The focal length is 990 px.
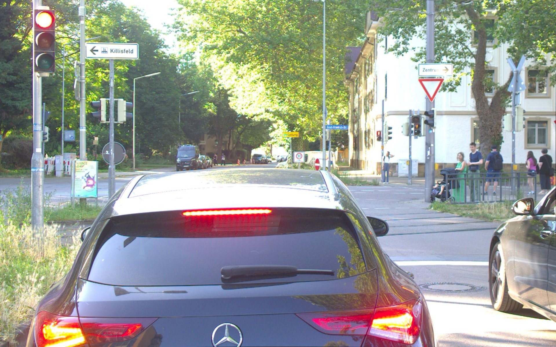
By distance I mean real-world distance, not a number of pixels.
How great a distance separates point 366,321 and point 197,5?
6406cm

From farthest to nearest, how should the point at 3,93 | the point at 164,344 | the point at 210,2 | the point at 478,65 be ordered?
the point at 210,2, the point at 3,93, the point at 478,65, the point at 164,344

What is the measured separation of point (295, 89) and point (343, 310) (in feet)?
202

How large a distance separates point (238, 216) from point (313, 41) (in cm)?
5887

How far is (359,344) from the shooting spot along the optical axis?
12.2ft

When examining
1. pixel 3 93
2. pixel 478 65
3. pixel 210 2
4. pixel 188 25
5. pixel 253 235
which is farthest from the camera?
pixel 210 2

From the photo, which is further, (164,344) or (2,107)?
(2,107)

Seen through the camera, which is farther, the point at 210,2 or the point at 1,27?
the point at 210,2

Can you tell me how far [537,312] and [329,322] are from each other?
16.6 ft

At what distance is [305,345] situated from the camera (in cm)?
358

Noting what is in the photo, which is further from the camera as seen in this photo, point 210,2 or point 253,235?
point 210,2

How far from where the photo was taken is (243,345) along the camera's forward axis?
11.6 ft

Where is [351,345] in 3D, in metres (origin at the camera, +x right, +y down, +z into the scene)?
(0.28, 0.65, 3.70)

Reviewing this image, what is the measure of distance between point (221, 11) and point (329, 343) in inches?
2486

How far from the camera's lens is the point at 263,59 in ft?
215

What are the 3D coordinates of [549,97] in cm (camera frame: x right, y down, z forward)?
(1593, -420, 5787)

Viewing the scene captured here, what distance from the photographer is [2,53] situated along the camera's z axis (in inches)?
2395

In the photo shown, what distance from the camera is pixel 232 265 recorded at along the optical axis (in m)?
3.88

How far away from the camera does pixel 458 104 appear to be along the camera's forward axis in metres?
58.2

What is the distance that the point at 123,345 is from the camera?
3.67m

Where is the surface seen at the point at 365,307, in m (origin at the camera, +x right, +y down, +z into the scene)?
(0.34, 0.52, 3.78)

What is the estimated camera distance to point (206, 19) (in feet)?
222

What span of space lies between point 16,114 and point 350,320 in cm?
5804
